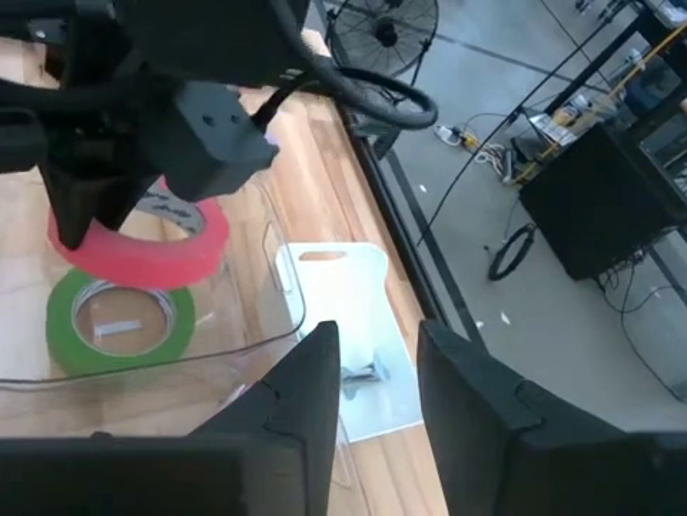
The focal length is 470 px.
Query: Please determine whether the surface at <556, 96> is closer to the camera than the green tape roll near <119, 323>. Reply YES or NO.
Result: NO
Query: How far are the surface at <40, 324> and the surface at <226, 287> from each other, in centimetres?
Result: 17.2 cm
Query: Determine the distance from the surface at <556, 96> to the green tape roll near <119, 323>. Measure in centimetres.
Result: 381.3 cm
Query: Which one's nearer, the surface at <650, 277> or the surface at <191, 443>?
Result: The surface at <191, 443>
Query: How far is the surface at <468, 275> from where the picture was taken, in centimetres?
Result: 219.8 cm
